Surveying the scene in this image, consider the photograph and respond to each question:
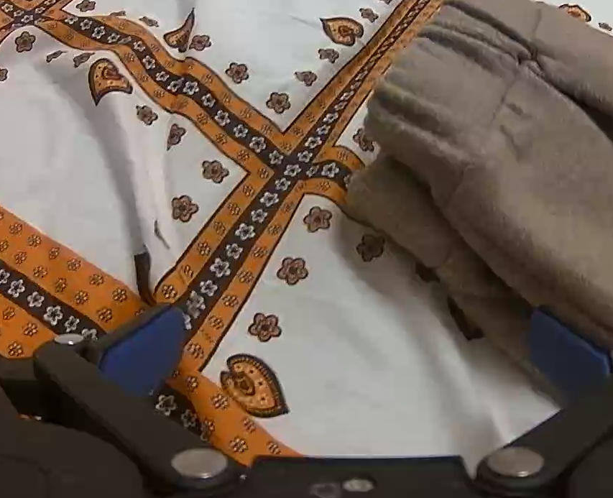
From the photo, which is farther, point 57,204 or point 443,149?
point 57,204

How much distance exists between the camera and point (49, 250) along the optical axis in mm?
188

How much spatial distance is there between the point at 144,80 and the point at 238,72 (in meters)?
0.045

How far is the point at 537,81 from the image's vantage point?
19.5 centimetres

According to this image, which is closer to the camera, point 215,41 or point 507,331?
point 507,331

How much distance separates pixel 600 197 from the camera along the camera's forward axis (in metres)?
0.190

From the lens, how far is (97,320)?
17.7 centimetres

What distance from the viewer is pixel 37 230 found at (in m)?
0.192

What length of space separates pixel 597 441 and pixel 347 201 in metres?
0.149

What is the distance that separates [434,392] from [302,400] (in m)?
0.045

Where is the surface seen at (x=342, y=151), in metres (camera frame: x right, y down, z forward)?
(0.015, -0.042, 0.230)

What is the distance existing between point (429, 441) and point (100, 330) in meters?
0.117

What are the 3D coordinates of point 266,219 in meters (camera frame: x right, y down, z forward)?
(-0.016, -0.012, 0.213)

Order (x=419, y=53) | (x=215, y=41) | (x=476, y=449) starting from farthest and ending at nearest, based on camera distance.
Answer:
(x=215, y=41) > (x=419, y=53) > (x=476, y=449)

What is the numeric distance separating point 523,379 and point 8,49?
282mm

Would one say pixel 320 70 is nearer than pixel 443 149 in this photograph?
No

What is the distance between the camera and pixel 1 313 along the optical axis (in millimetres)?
172

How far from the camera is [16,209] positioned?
19.6 cm

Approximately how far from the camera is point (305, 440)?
16.6 centimetres

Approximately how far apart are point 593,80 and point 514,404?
0.454ft

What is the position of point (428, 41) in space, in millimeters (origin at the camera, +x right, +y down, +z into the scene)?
(49, -83, 200)

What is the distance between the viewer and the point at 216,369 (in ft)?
0.575

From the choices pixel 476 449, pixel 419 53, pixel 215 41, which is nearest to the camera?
pixel 476 449
